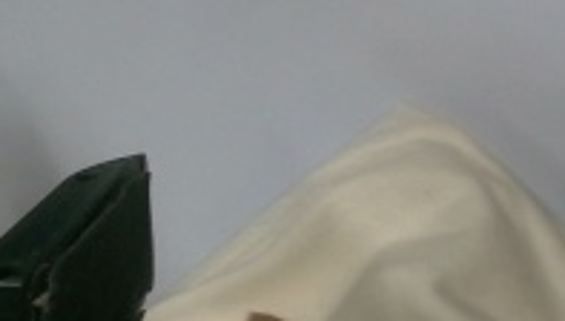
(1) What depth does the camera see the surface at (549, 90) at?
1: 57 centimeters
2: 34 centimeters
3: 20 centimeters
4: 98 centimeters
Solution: 3
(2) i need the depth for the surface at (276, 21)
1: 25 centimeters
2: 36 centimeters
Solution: 1
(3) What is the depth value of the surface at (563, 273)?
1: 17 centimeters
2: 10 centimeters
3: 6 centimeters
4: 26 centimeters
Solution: 1
